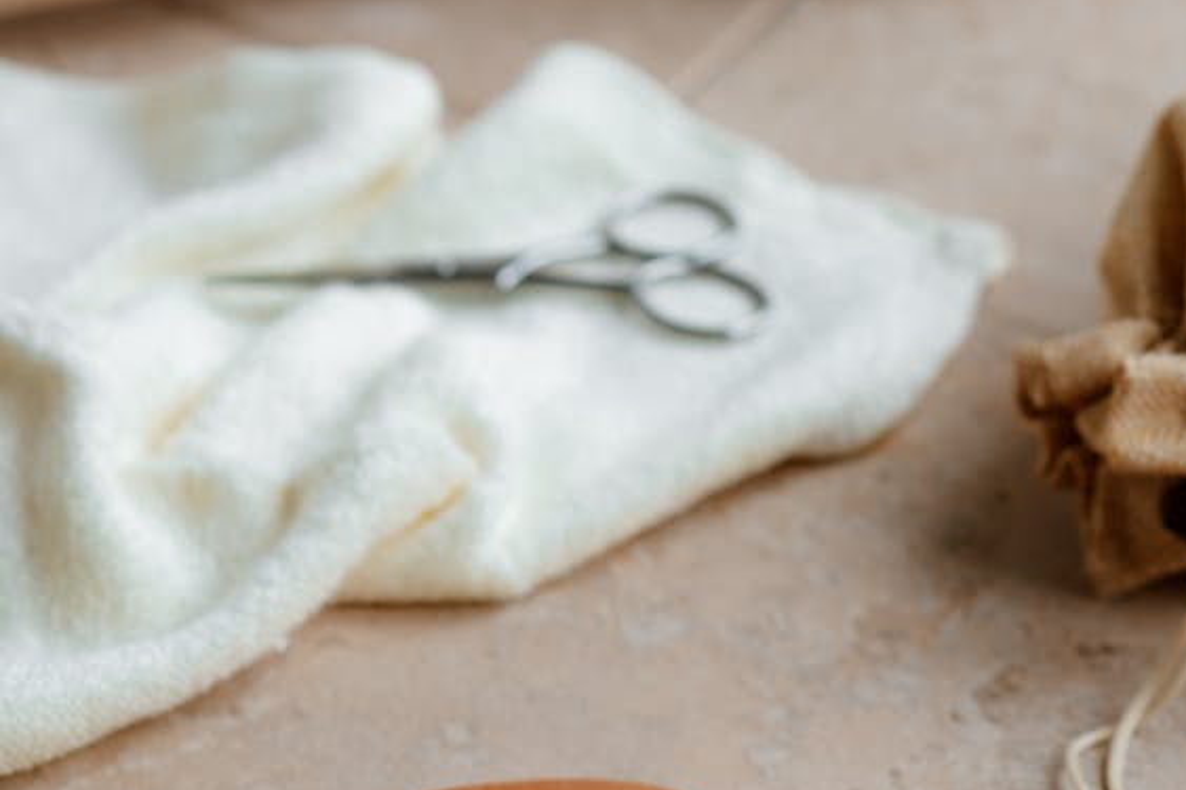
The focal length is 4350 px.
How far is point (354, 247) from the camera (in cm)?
74.6
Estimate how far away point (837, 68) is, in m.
0.82
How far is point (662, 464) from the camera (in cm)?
69.4
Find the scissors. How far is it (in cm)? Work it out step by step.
Pixel: (601, 255)
Opposite edges: (207, 281), (757, 281)
Span in pixels = 757 - 207 = 550 px
Real span ≈ 9.3 cm
Depth = focal length · real span / span in pixels = 4350 · 9.3 / 550 = 73.6 cm
